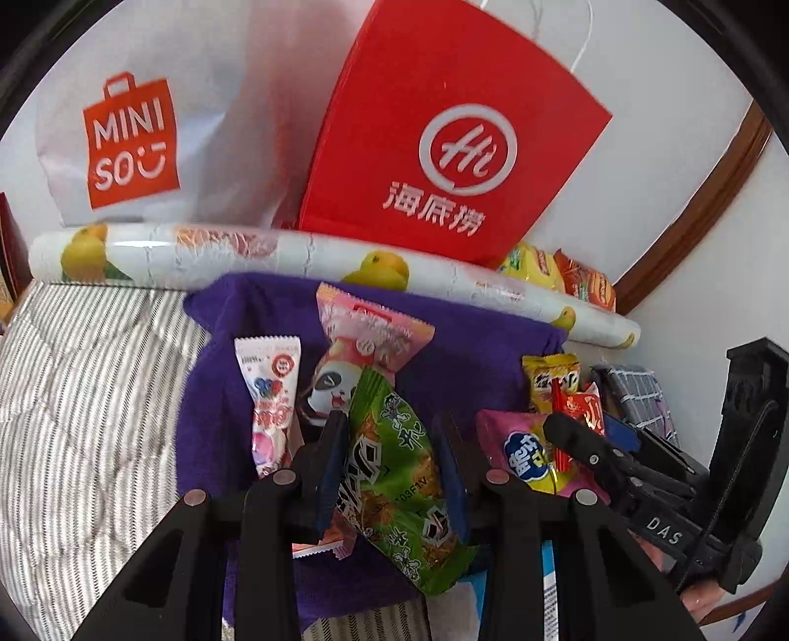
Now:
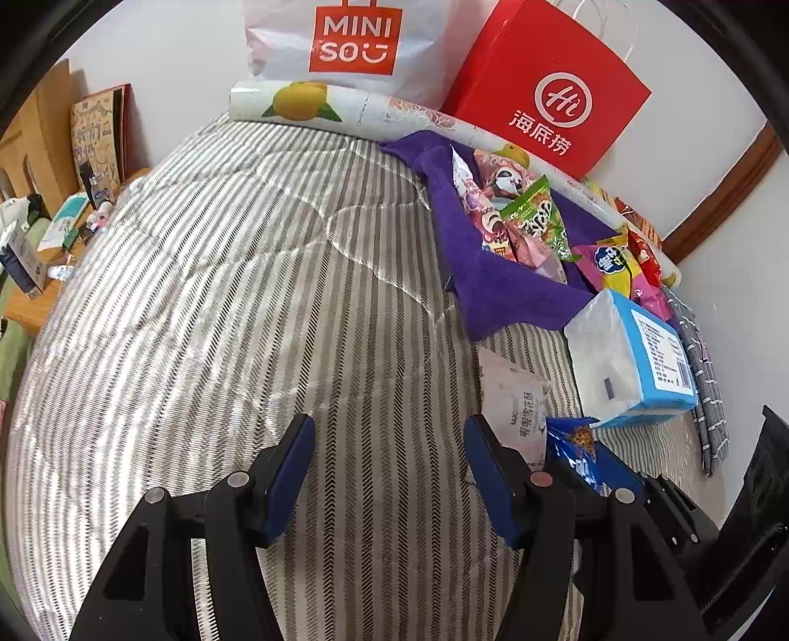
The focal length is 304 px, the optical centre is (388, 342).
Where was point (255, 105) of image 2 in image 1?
[51, 271]
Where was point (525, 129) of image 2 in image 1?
[410, 210]
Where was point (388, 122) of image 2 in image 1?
[181, 271]
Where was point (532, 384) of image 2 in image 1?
out of view
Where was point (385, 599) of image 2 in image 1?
out of view
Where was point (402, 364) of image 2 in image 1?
out of view
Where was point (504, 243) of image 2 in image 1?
hidden
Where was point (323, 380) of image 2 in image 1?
out of view
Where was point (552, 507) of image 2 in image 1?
on the gripper
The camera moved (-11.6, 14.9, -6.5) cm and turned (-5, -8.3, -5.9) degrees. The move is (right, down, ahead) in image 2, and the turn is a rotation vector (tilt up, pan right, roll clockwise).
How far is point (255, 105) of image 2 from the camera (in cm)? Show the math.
Match in image 1: (51, 271)
Lens distortion: too large to triangulate
Depth ≈ 22.3 cm
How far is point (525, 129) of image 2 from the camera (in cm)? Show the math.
Match in image 1: (410, 210)
Lens distortion: too large to triangulate
Depth ≈ 29.9 cm
